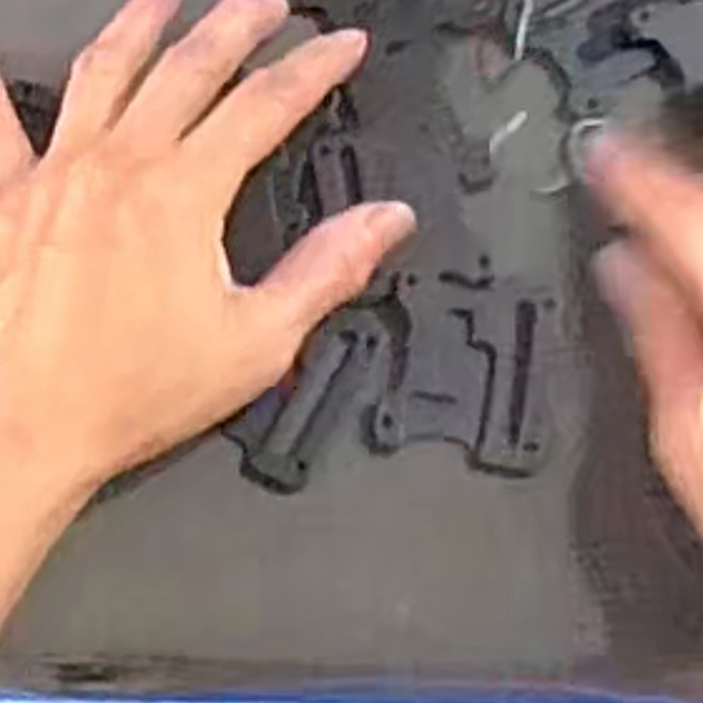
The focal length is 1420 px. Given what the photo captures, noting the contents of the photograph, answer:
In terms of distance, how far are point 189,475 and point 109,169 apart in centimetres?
8.1

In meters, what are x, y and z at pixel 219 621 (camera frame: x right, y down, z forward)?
(-0.034, 0.068, 0.363)

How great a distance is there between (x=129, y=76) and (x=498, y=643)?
18.0 centimetres

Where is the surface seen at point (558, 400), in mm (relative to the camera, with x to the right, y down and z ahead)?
(53, 12, 378)

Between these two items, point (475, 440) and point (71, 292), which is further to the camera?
point (475, 440)

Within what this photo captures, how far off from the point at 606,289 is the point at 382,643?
10.9 centimetres

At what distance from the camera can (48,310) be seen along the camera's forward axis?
34.0 cm

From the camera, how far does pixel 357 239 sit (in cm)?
37.5

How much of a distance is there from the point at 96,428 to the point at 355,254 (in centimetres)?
8.5

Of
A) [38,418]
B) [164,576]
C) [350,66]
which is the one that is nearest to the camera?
[38,418]

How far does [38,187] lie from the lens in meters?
0.364

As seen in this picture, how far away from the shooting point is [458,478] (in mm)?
373

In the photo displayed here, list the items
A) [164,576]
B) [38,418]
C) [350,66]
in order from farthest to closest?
[350,66] → [164,576] → [38,418]

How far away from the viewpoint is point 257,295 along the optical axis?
0.362m

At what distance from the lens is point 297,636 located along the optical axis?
1.194ft

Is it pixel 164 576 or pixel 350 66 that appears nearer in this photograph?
pixel 164 576

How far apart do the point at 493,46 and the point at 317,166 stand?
0.217ft

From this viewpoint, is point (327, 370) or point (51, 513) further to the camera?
point (327, 370)

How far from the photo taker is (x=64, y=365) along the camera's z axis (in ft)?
1.093

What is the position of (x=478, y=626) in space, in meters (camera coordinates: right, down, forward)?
(0.031, 0.068, 0.365)

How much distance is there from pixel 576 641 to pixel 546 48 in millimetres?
166

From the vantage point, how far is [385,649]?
364mm

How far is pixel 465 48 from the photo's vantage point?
16.31 inches
